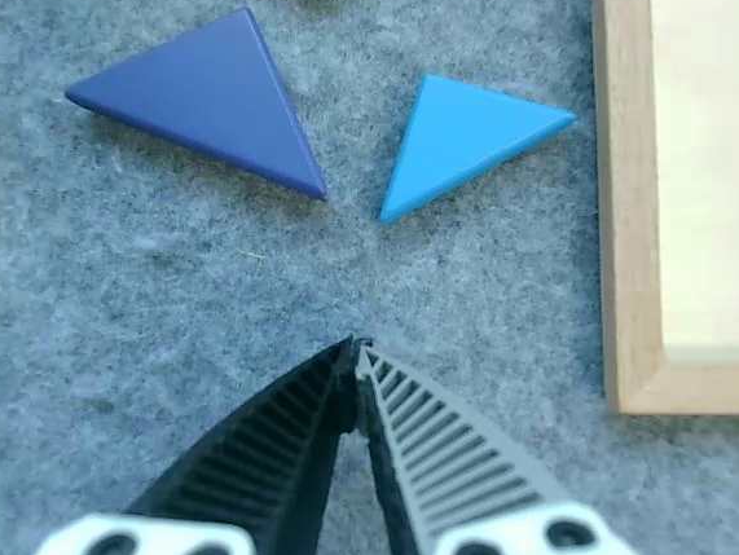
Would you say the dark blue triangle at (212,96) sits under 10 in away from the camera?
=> yes
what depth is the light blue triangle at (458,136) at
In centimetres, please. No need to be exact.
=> about 12 cm
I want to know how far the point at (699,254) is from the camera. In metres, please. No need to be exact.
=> about 0.13 m
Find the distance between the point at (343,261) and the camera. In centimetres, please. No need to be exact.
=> about 13 cm
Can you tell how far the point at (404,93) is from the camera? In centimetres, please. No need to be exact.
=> about 14 cm
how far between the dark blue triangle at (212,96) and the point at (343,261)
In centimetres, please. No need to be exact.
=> about 5 cm
